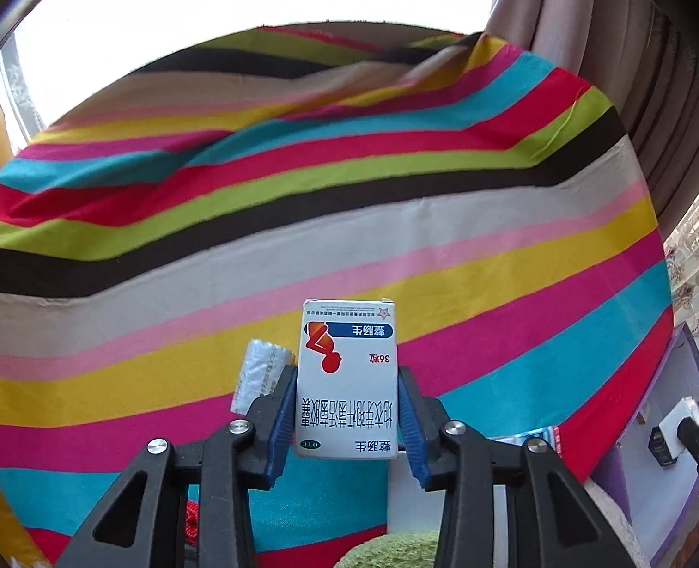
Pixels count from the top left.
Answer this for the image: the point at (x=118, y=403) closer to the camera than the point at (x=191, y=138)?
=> Yes
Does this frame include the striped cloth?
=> Yes
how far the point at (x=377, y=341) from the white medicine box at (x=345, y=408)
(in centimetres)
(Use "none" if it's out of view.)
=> 3.0
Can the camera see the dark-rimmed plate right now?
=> No
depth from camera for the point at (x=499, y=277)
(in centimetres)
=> 20.7
